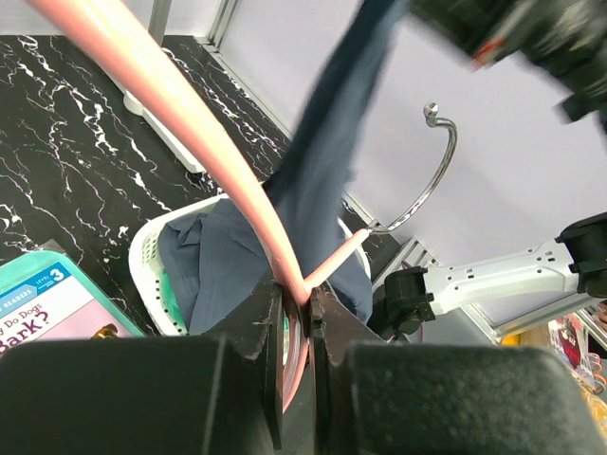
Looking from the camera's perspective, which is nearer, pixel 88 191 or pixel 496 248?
pixel 88 191

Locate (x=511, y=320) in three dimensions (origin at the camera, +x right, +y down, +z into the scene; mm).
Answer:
(472, 206, 837)

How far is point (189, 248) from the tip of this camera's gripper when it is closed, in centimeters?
36.6

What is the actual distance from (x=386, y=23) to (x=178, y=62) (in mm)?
697

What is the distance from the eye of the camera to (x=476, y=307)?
0.86m

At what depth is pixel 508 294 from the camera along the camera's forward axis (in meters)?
0.53

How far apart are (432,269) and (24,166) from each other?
610 mm

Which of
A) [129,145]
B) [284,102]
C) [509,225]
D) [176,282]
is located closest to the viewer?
[176,282]

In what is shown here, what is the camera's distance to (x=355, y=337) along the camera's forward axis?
0.08 meters

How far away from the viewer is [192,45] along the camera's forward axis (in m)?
0.89

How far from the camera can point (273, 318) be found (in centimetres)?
9.7

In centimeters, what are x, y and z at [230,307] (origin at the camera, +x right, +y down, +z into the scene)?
(-9.3, 9.7, 46.6)

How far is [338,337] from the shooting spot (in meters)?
0.08

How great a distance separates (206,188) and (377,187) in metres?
0.43

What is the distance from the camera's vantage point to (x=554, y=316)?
30.15 inches

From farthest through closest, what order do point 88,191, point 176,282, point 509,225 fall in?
1. point 509,225
2. point 88,191
3. point 176,282

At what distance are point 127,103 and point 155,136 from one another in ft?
0.26

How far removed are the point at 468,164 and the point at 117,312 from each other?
692mm

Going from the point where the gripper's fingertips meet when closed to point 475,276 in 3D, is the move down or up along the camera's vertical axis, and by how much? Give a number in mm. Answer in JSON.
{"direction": "down", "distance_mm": 47}

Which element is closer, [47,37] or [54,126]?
[54,126]

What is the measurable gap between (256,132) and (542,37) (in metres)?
0.63

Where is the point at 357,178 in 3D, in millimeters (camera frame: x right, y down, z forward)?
(130, -131, 925)

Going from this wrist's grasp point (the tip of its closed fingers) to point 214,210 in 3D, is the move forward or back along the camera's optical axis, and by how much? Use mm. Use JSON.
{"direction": "forward", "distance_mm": 344}

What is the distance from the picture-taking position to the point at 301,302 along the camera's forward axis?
0.386 feet

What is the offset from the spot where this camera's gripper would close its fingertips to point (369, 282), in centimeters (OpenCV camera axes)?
(10.0, 6.0, 41.4)

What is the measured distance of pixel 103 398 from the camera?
3.1 centimetres

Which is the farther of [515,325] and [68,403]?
[515,325]
